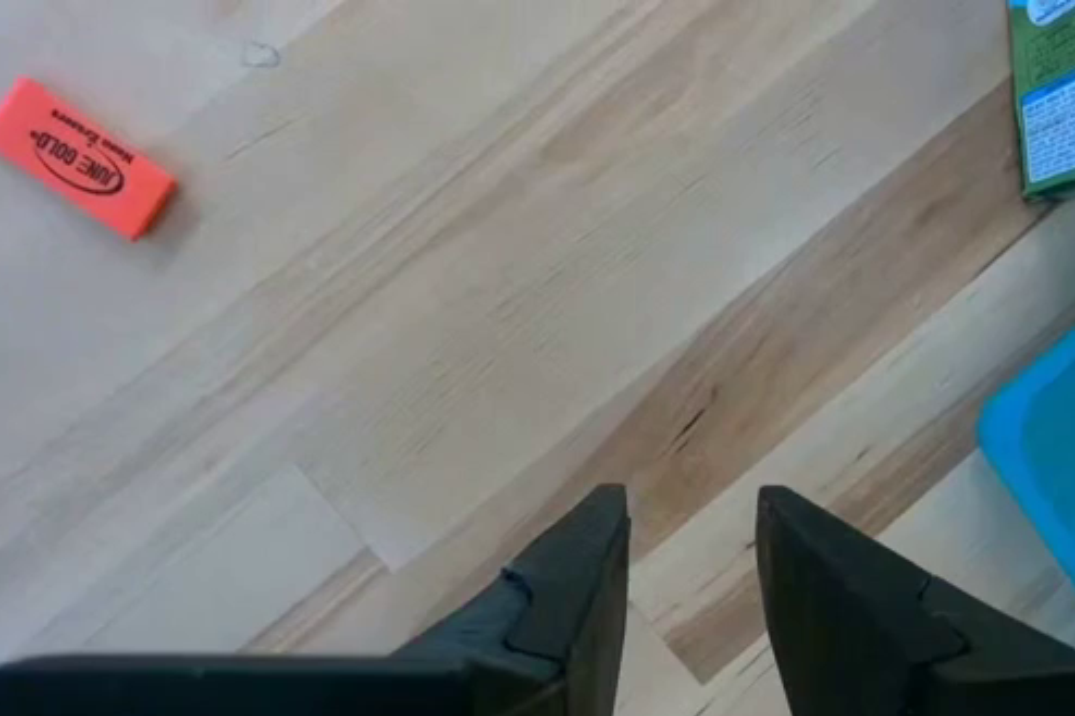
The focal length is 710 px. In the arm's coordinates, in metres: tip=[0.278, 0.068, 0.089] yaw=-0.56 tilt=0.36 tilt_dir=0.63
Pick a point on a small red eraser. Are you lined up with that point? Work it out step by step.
Small red eraser: pixel (77, 159)
Going straight down, the gripper lands at: (627, 454)
Gap right in the picture ≈ -0.149 m
Gap up in the picture ≈ 0.084 m
Picture right, in the arm's axes = (cos(yaw), sin(yaw)) = (cos(-0.56), sin(-0.56)) = (0.847, -0.531)
Picture up, in the arm's axes = (-sin(yaw), cos(yaw)) = (0.531, 0.847)
Move = gap right · picture right + gap up · picture up = -0.149 · (0.847, -0.531) + 0.084 · (0.531, 0.847) = (-0.082, 0.150) m
Goal = tip + move = (0.278, 0.068) + (-0.082, 0.150) = (0.196, 0.218) m
Length of the move = √((-0.082)² + 0.150²) = 0.171 m
Lined up (within 0.02 m)? 0.171 ≥ 0.02, so no
